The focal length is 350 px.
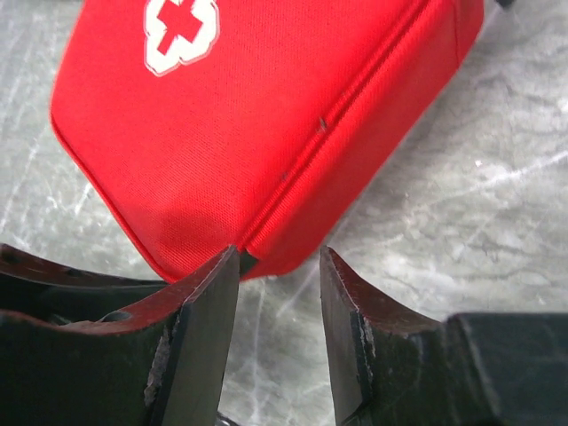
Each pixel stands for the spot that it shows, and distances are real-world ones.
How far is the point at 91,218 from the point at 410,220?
352 mm

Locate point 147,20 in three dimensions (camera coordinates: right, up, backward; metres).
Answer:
(-0.089, 0.118, -0.214)

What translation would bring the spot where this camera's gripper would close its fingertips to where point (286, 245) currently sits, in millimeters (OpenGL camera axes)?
(2, -2, -58)

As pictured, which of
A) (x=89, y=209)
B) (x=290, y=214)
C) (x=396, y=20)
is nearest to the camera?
(x=396, y=20)

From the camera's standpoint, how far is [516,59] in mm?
212

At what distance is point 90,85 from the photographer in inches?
9.51

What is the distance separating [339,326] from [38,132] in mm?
530

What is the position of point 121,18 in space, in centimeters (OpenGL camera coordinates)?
(-11.1, 12.7, -22.6)

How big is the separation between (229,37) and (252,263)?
0.402ft

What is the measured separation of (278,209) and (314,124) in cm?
4.8

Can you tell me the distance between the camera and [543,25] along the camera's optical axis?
0.677ft

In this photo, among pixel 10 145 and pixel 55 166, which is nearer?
pixel 55 166

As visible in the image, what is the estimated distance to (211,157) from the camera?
194 millimetres

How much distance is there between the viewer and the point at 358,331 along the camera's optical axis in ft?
0.226

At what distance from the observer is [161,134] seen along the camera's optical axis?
0.209 meters

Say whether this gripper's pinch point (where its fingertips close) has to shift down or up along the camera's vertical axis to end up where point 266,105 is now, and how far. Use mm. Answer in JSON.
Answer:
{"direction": "up", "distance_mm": 73}

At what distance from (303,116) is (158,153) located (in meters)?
0.094

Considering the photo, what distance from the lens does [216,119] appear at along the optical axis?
0.191 m

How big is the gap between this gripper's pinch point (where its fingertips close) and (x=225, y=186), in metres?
0.061

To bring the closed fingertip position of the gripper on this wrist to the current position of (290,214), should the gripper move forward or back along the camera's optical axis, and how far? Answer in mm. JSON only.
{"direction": "forward", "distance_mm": 36}

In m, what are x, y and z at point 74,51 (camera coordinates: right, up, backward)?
(-0.159, 0.117, -0.252)

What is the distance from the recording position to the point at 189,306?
8.3 cm

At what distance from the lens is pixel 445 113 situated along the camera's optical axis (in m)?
0.230

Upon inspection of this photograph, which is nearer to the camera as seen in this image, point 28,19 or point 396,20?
point 396,20

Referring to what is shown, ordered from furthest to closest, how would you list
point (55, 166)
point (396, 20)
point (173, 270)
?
point (55, 166), point (173, 270), point (396, 20)

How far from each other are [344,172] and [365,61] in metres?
0.059
